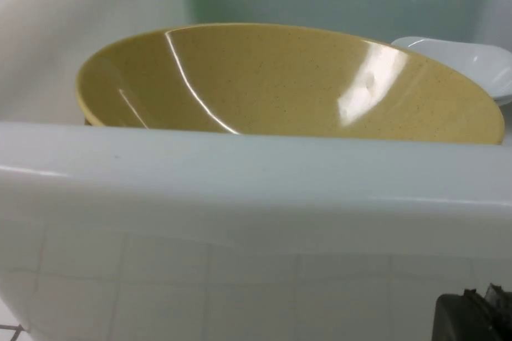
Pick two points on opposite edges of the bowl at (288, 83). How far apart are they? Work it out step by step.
Real span ≈ 22.4 cm
Edge pixels: (78, 71), (481, 88)
Span in pixels = √((481 - 78)² + (88 - 71)²) = 403 px
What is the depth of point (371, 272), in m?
0.170
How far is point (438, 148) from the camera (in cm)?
14.4
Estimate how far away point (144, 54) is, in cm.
31.4
